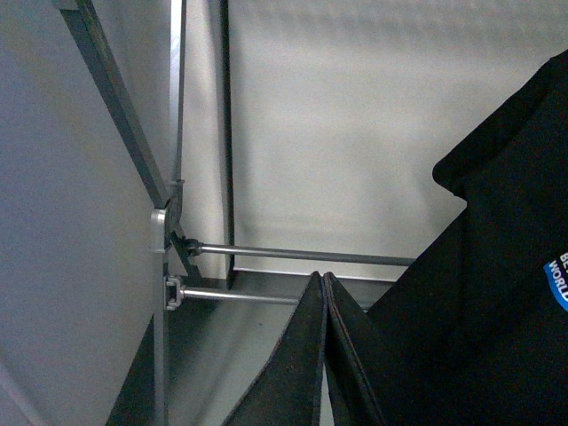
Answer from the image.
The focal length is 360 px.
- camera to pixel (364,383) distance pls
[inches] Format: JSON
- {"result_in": 2.5}
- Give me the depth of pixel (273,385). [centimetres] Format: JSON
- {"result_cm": 6.2}
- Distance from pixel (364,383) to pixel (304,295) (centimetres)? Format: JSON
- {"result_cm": 2.7}
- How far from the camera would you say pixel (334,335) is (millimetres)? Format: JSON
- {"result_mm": 81}
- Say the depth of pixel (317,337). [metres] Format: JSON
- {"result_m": 0.074}
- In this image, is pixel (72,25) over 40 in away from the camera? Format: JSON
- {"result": false}
